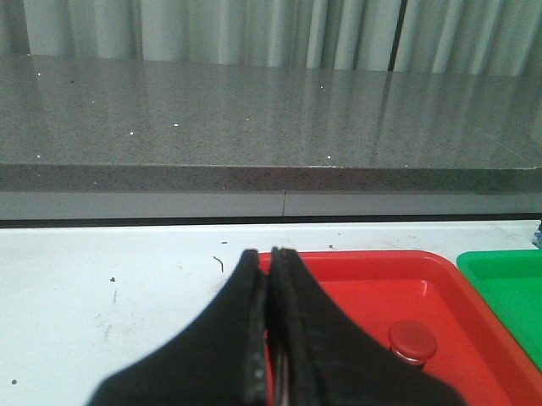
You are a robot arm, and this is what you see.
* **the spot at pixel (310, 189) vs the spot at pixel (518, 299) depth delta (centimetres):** 10.3
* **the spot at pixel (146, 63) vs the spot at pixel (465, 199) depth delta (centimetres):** 46.4
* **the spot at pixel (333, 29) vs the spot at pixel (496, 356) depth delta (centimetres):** 77.5
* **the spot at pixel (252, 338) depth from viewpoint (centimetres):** 7.6
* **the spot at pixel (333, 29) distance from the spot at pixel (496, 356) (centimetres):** 98.3
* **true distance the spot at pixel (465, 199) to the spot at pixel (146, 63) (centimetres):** 84.9
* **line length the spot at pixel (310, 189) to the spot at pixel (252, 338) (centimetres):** 53.3
